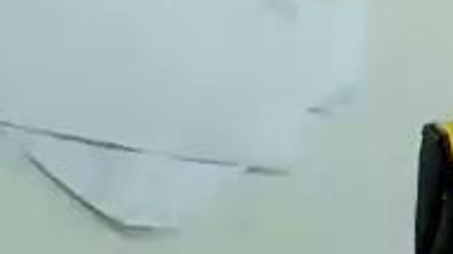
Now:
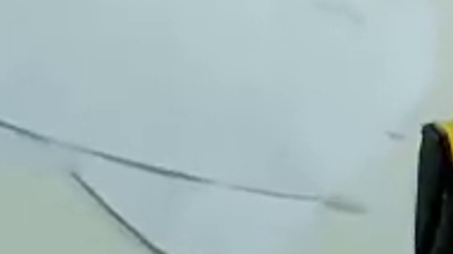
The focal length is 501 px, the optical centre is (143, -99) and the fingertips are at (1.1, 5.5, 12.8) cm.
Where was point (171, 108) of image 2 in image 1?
[114, 93]
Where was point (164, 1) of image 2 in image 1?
[112, 2]
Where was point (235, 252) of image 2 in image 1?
[167, 214]
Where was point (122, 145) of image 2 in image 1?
[67, 125]
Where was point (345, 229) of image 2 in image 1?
[270, 189]
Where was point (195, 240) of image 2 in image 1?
[129, 202]
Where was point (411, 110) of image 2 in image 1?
[340, 90]
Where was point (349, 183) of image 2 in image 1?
[276, 152]
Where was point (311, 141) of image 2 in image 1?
[241, 117]
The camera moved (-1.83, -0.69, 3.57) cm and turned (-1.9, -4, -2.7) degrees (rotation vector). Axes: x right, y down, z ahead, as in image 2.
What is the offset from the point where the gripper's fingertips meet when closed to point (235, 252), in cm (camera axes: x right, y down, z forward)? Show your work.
Match in image 1: (167, 214)
Lens distortion: too large to triangulate
Estimated depth ≈ 16.7 cm
Right of the camera ≈ 3.8 cm
Down from the camera ≈ 14.5 cm
Offset = (right, down, depth) - fingertips = (3.8, 14.5, 16.7) - (1.1, 5.5, 12.8) = (2.7, 9.0, 3.9) cm
Would closing now pinch that exact spot? no
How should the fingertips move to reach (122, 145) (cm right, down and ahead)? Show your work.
Match in image 1: (67, 125)
Lens distortion: noticeable, but triangulation still works here
Corrected for the turn = (67, 125) rotated by (1.9, 4, 2.7) degrees = (93, 101)
Disparity in y = 101 - 145 = -44 px
Pixels from centre = 101 - (-99) = 200 px
Depth = (focal length * move down - pixels from centre * move ahead) / disparity = (501 * (-0.69) - 200 * 3.57) / (-44) = (-345.69 - 714) / (-44) = -1059.69 / (-44) = 24.1 cm
Right of the camera ≈ -1.1 cm
Down from the camera ≈ 12.8 cm
Offset = (right, down, depth) - fingertips = (-1.1, 12.8, 24.1) - (1.1, 5.5, 12.8) = (-2.2, 7.3, 11.3) cm
Would closing now pinch that exact spot? no
